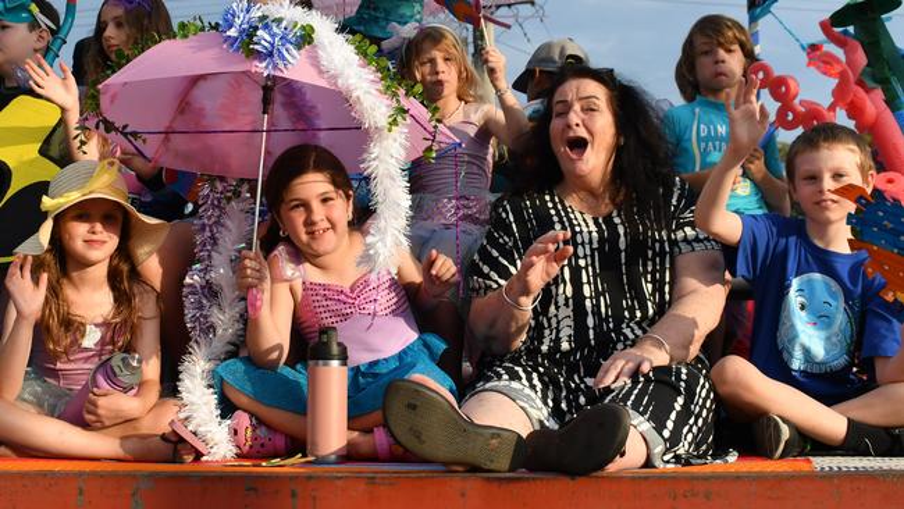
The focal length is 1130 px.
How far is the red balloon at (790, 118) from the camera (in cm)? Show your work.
Edge pixels: (775, 116), (803, 116)
Physical size ≈ 10.9 cm
Size in the image = 803 - 775 = 28 px
Depth = focal length × physical size / size in the image = 1130 × 10.9 / 28 = 439.9 cm
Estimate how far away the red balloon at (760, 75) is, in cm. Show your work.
Edge pixels: (751, 64), (769, 86)
Physical size ≈ 10.5 cm
Size in the image = √((769 - 751)² + (86 - 64)²) = 28 px
Depth = focal length × physical size / size in the image = 1130 × 10.5 / 28 = 423.8 cm
